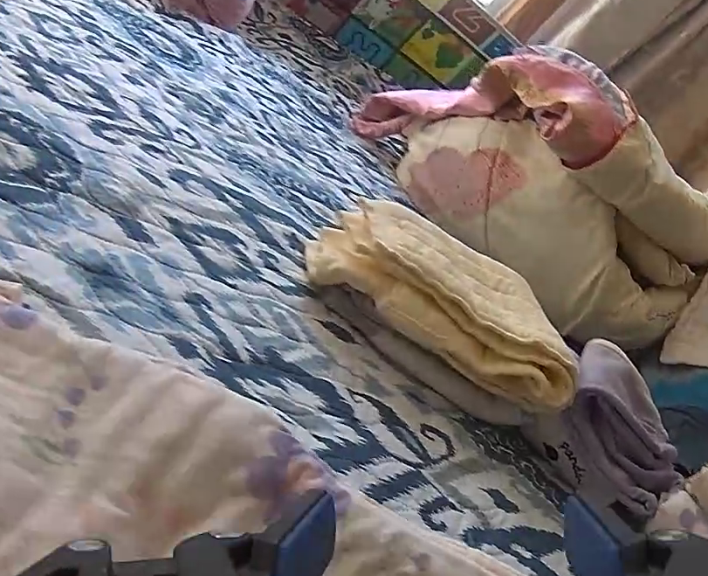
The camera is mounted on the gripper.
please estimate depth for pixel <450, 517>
Estimated at 427 mm.
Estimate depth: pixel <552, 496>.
Depth: 542 mm.
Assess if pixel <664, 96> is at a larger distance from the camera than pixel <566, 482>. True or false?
True
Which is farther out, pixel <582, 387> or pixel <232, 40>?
Pixel <232, 40> is the more distant one.
